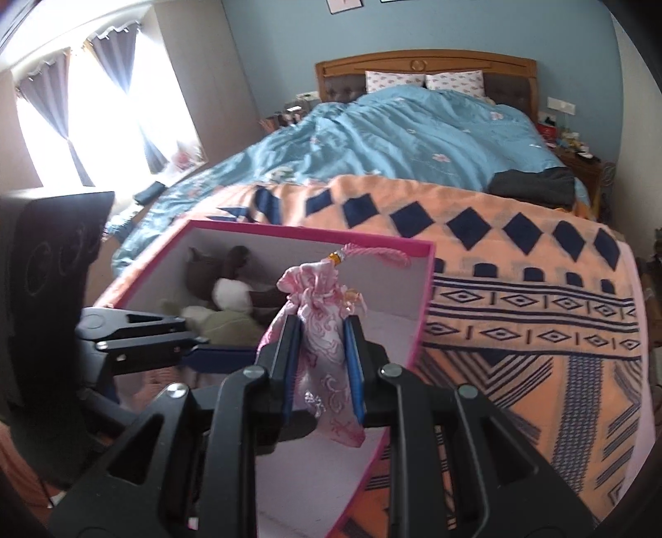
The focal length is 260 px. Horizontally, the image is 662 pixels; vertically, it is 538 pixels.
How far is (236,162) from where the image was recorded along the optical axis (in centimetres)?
116.8

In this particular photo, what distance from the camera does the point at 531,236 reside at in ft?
0.829

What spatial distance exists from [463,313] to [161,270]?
1.136 feet

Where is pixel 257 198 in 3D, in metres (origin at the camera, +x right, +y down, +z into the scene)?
(-0.139, -0.134, 0.539)

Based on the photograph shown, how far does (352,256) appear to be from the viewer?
0.682 ft

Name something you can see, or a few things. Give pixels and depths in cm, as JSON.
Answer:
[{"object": "pink brocade drawstring pouch", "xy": [321, 315], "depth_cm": 11.9}, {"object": "open pink-rimmed box", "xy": [426, 298], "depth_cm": 13.7}, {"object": "blue duvet", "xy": [414, 141], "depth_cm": 85.7}]

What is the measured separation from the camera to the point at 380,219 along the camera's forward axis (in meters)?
0.354

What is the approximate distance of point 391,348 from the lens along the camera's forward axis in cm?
22.2

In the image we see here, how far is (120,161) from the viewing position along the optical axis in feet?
5.524

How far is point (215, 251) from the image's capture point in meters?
0.297

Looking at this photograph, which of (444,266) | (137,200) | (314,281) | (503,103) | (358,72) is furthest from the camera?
(137,200)

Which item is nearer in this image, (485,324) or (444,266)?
(485,324)

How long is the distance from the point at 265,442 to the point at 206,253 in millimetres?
270

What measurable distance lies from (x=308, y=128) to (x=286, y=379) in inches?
57.68

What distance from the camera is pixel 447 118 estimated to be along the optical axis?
1.025m

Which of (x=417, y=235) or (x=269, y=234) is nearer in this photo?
(x=269, y=234)

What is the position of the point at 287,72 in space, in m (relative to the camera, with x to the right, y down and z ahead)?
(-0.328, -1.841, 2.003)

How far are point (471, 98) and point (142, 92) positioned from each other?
8.828 ft
